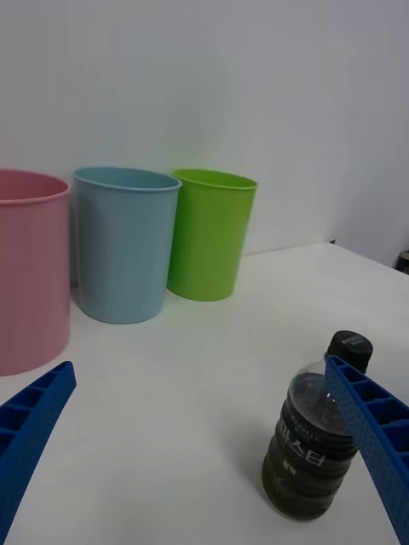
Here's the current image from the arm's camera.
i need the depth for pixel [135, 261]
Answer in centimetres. Pixel [135, 261] sits about 49.6 cm away.
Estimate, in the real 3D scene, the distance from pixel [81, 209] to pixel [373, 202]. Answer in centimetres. Straight line: 105.3 cm.
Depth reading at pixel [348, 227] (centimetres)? I'd say 114.4 cm.
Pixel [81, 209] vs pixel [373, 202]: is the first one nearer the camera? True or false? true
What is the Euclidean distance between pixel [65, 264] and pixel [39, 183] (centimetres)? approx 12.5 cm
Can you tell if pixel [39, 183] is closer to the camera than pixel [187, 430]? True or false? false
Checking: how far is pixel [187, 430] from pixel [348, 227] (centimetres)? About 98.4 cm, straight-line.
